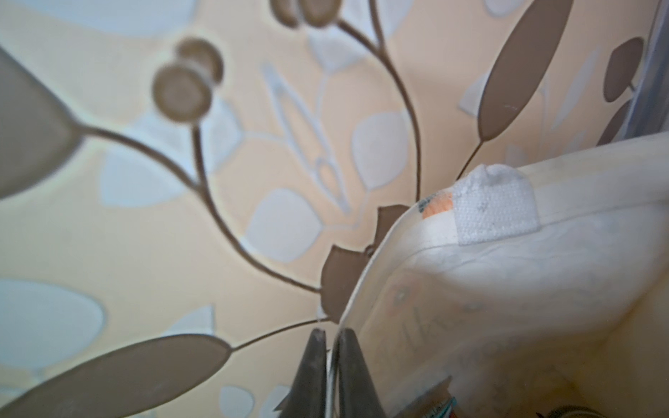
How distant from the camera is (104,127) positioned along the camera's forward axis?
118mm

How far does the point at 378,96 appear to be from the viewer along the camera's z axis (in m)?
0.176

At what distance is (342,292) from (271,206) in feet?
0.426

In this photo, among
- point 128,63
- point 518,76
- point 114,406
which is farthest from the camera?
point 518,76

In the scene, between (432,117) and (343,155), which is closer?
(343,155)

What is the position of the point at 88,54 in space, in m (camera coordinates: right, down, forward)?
(-0.111, -0.065, 0.106)

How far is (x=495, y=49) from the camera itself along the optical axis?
205 millimetres

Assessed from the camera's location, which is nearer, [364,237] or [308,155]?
[308,155]

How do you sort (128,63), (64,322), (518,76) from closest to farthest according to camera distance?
(128,63), (64,322), (518,76)

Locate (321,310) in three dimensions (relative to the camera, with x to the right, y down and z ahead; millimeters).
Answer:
(-14, 101, 255)

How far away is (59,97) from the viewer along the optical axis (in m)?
0.107

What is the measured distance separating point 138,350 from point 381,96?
25.7 cm

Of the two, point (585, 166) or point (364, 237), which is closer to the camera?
point (585, 166)

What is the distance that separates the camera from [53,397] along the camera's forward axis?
16.8 cm

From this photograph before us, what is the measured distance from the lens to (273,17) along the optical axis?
12.9 cm

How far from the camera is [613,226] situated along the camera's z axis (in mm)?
128

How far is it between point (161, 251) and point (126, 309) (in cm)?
4.9

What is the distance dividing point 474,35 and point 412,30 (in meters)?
0.063

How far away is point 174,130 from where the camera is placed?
0.430 feet

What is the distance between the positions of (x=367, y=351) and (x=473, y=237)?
0.098 metres

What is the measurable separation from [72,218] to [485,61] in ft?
1.014

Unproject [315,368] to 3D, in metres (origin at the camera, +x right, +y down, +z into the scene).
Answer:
(-0.006, 0.045, 0.072)

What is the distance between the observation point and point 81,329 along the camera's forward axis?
0.156 m
